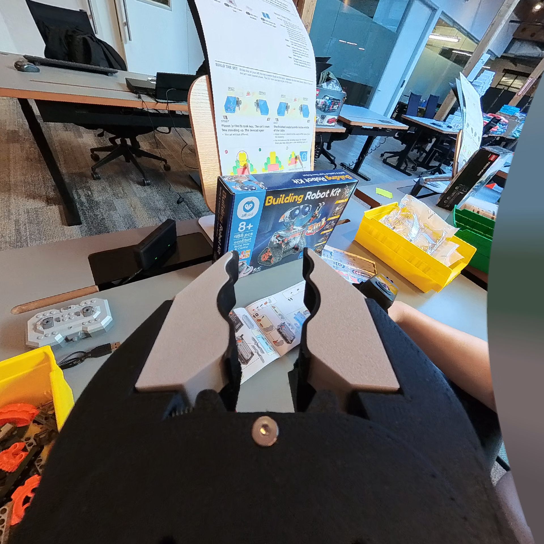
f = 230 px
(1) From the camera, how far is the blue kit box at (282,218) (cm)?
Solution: 46.2 cm
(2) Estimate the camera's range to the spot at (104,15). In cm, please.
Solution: 277.4 cm
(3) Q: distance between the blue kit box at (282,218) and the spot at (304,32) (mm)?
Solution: 417 mm
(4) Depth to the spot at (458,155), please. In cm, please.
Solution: 110.2 cm
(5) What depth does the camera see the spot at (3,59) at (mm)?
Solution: 1215 mm
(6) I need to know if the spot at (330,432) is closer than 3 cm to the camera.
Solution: no
